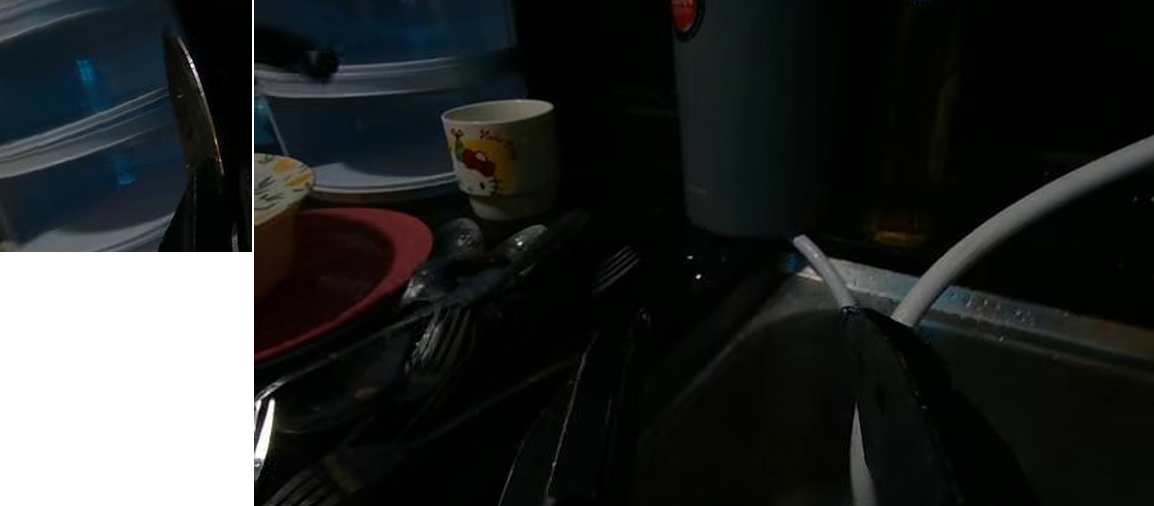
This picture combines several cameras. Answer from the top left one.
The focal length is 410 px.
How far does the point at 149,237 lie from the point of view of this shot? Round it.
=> around 0.36 meters
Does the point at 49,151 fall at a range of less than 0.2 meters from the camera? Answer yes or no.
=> no
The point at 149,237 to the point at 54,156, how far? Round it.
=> around 0.11 meters
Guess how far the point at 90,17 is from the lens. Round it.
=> around 0.35 meters
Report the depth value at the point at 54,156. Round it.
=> around 0.36 meters
